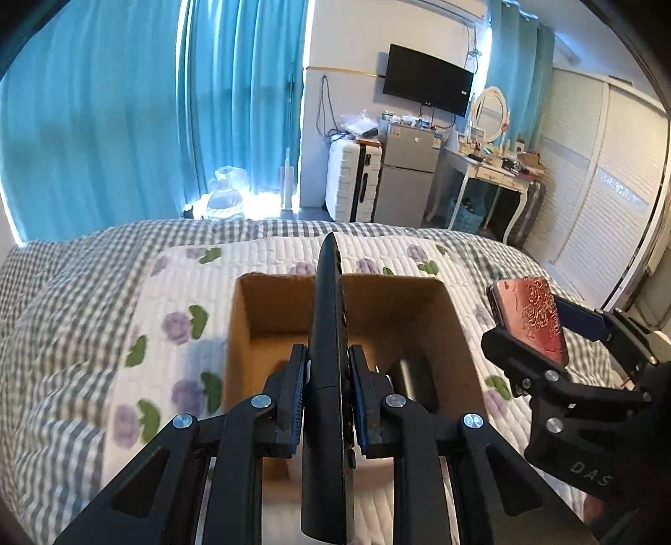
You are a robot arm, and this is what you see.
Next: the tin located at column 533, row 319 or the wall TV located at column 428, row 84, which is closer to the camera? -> The tin
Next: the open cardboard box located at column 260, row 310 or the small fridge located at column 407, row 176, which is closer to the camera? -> The open cardboard box
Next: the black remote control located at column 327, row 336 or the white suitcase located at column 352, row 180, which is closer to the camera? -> The black remote control
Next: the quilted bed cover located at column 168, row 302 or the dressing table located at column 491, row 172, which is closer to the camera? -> The quilted bed cover
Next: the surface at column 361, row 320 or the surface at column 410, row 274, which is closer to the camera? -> The surface at column 361, row 320
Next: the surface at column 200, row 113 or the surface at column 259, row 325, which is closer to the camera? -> The surface at column 259, row 325
